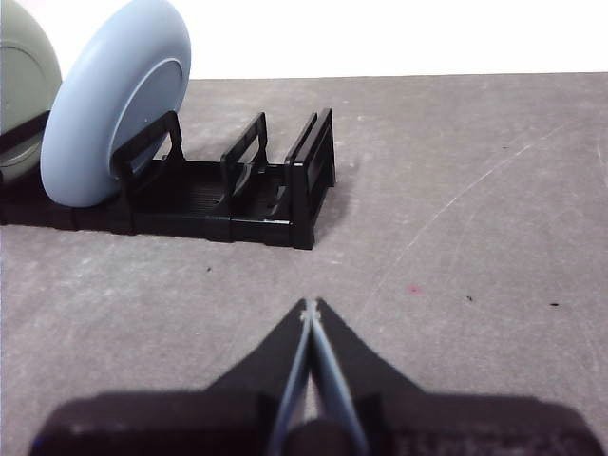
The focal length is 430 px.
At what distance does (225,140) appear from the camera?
55.9 centimetres

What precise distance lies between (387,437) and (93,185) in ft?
1.166

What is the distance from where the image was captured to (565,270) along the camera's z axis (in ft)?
1.010

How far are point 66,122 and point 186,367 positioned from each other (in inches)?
7.19

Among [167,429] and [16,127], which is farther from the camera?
[16,127]

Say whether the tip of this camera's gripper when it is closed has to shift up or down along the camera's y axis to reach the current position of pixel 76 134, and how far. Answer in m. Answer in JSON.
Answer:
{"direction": "up", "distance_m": 0.090}

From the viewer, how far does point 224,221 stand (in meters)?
0.360

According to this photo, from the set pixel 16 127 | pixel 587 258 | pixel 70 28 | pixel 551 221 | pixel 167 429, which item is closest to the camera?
pixel 167 429

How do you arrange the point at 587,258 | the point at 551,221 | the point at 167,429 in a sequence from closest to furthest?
the point at 167,429 → the point at 587,258 → the point at 551,221

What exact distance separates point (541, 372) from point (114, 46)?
0.338 metres

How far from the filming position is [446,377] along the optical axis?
245 millimetres

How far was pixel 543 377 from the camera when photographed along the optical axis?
24.0 centimetres

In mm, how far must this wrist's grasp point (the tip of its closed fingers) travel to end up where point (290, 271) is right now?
198

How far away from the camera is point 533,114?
0.543 m

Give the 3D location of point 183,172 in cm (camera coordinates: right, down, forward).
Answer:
(-13.5, -5.7, 45.2)

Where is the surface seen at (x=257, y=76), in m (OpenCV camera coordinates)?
(-0.098, -0.275, 0.784)

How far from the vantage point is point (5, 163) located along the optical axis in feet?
1.368

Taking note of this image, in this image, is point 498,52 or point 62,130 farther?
point 498,52

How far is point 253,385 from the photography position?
8.0cm

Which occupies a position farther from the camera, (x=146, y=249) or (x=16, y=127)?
(x=16, y=127)

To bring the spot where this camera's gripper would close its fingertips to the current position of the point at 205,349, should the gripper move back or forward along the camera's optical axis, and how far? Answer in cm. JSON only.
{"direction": "forward", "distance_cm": 14.0}

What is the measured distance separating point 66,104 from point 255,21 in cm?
52.5

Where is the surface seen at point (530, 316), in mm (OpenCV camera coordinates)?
(140, 58, 276)

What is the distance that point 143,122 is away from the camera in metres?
0.375

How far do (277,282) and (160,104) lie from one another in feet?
0.659

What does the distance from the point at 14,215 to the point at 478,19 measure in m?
0.674

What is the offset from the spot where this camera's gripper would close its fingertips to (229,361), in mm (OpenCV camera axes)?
(-50, 57, 131)
